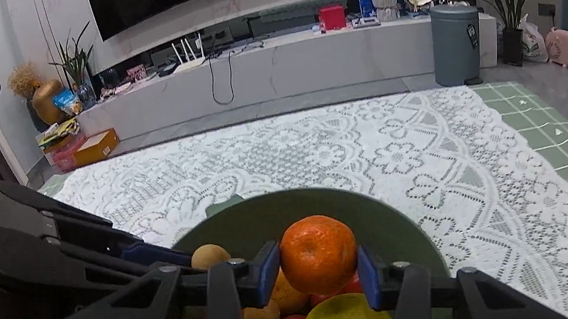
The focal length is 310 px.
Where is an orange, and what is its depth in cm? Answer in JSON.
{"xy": [318, 247], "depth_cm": 13.7}
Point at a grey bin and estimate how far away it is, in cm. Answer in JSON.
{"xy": [454, 25], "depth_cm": 123.8}
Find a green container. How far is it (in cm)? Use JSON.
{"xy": [241, 226], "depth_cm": 23.7}
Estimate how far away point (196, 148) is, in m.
0.518
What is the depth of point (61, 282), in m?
0.068
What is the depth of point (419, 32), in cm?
147.7
